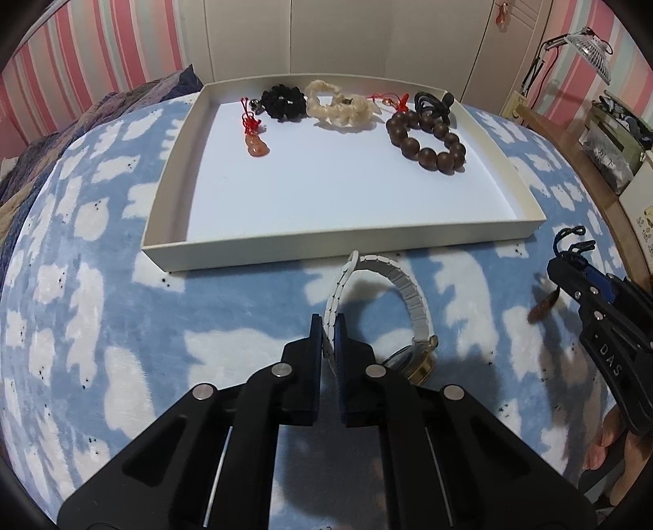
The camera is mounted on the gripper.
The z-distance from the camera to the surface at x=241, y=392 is 0.064 metres.
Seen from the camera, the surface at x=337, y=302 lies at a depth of 0.118 metres.
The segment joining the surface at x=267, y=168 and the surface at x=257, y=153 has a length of 0.023 metres.
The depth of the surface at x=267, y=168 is 0.205 metres.
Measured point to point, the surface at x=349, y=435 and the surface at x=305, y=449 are 0.026 metres apart.
